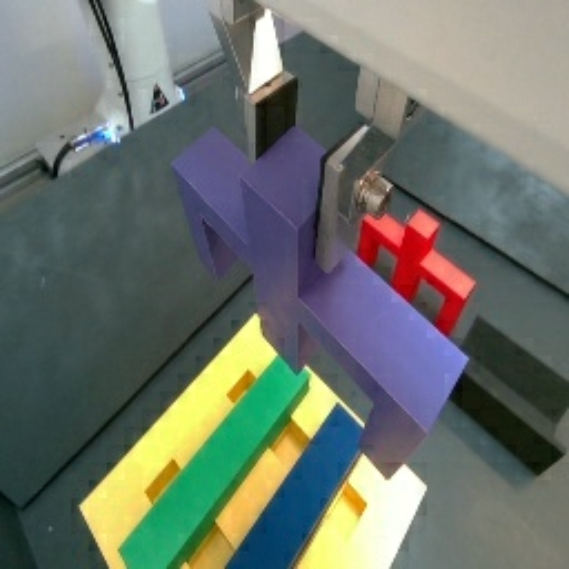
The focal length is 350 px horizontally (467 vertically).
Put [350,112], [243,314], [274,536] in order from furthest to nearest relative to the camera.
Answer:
[350,112], [243,314], [274,536]

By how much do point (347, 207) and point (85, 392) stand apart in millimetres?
386

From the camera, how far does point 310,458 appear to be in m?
0.311

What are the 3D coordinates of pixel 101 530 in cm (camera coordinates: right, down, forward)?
(-15.7, 16.3, 30.7)

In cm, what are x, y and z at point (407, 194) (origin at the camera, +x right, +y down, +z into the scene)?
(23.5, -12.6, 62.7)

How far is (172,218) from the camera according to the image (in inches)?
17.98

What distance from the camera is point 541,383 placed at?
41.2cm

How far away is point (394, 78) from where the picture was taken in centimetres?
7.0

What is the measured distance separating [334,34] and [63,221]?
40.2 centimetres

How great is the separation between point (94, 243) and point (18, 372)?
0.418ft

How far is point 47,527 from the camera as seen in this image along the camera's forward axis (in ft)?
1.170

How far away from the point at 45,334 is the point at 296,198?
36.2cm

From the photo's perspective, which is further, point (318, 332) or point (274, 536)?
point (274, 536)

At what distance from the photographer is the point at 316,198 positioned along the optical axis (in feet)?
0.430

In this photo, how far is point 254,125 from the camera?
0.133 meters

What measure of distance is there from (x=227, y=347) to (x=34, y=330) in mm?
207

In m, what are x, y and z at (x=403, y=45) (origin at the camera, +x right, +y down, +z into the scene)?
(0.023, -0.034, 0.064)

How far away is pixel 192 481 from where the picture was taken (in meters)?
0.302

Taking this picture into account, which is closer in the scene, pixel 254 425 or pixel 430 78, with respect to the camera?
pixel 430 78

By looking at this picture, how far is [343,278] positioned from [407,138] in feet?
1.798

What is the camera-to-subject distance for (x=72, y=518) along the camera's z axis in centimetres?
36.0

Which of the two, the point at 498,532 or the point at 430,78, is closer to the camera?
the point at 430,78

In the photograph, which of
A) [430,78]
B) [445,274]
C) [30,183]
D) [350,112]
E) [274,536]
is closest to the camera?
[430,78]
